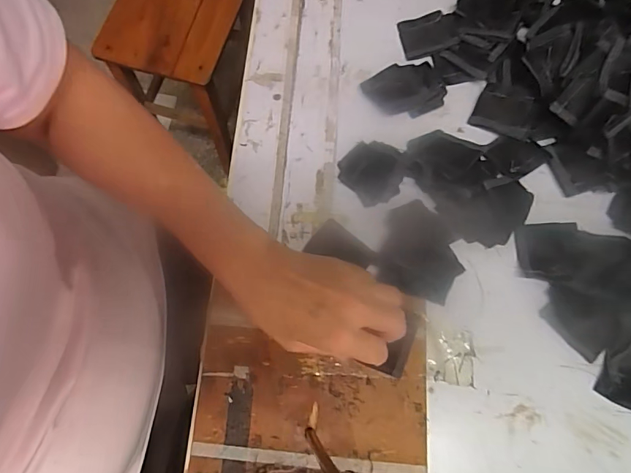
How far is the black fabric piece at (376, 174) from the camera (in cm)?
39.1
